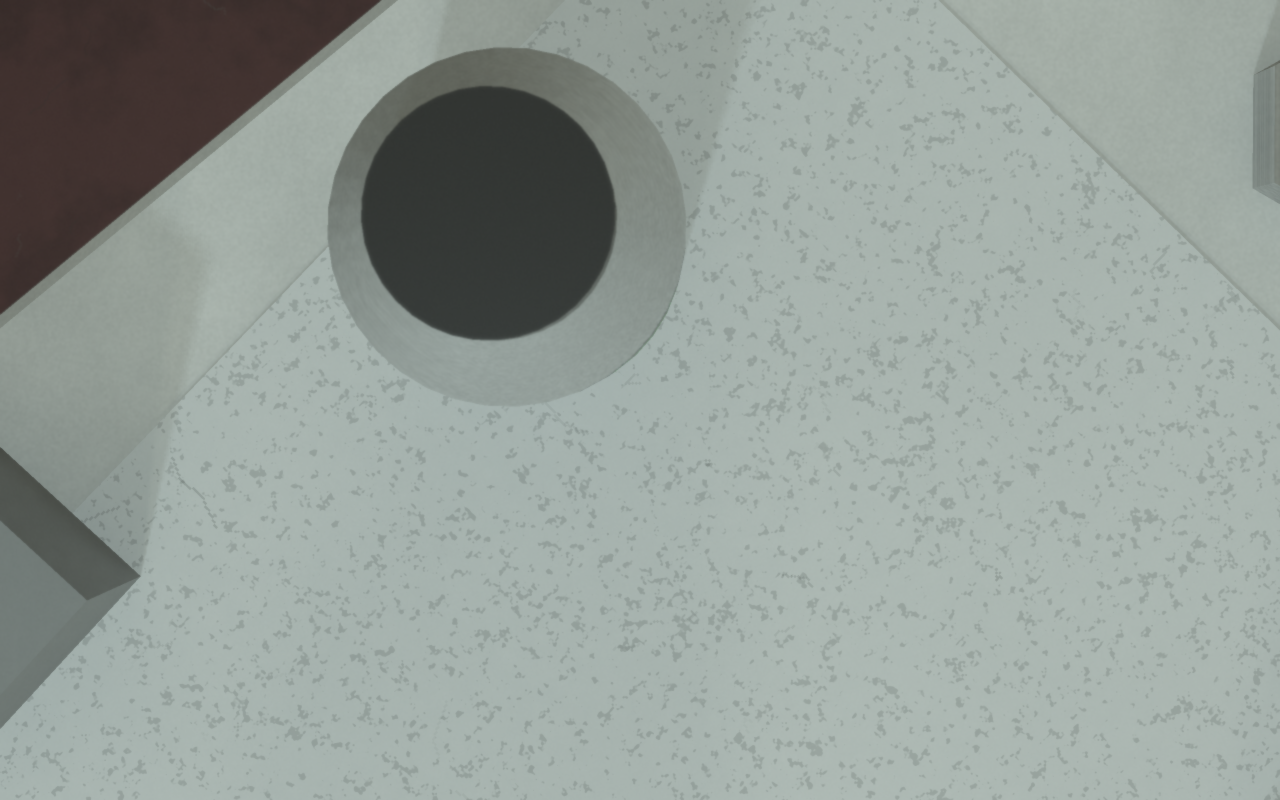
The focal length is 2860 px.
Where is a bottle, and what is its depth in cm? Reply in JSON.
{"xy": [507, 227], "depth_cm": 33.7}
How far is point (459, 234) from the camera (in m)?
0.337
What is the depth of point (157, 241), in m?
0.471
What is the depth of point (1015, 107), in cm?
46.9
